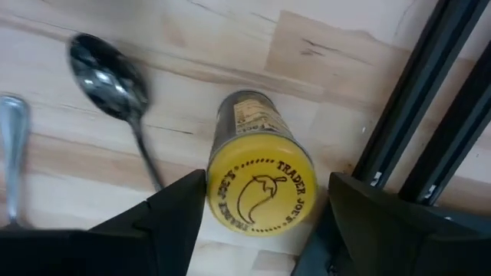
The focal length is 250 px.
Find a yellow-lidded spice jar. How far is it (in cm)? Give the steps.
Location: (259, 184)
Opposite edges: (209, 161), (312, 164)
Span in the image = sqrt((312 - 209)**2 + (164 - 161)**2) = 103 px
Actual span ~ 4.4 cm
Distance from the camera = focal length * actual span / span in the image = 250 * 4.4 / 103 = 10.7 cm
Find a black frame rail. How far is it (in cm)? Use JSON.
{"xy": [450, 126], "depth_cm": 20.8}
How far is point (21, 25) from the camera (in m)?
0.17
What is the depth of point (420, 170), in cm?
22.5
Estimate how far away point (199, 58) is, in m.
0.18
